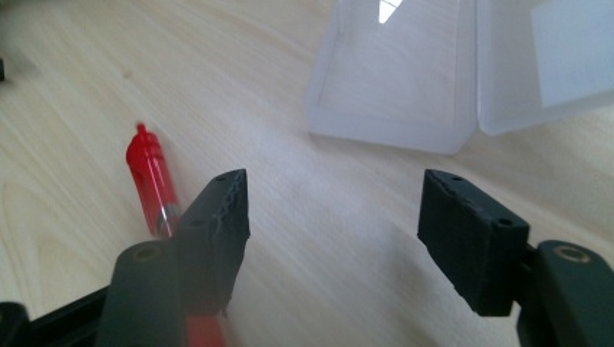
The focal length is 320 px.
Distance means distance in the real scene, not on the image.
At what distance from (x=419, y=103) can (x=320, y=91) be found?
5.0 centimetres

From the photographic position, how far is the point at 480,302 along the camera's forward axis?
0.071 metres

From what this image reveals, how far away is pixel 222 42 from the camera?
189 mm

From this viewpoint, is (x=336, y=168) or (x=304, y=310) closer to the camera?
(x=304, y=310)

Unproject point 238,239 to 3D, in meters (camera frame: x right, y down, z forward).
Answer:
(-0.019, 0.018, 0.087)

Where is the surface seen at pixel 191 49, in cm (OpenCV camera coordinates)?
(-6.9, -7.5, 18.9)

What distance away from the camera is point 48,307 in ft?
0.404

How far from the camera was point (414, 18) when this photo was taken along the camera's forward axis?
0.186 m

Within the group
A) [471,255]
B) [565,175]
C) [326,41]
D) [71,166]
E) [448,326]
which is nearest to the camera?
[471,255]

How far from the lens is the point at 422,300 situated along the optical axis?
0.374 feet

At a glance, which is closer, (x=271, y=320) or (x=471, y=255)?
(x=471, y=255)

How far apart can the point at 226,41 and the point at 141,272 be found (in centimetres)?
16.5

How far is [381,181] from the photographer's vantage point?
13.7cm

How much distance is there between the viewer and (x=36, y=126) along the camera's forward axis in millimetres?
170

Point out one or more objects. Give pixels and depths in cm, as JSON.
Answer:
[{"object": "pen", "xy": [151, 178], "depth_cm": 13.6}]

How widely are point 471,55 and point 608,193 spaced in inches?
3.52

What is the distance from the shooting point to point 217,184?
8.9cm

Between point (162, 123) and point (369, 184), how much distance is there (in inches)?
4.34
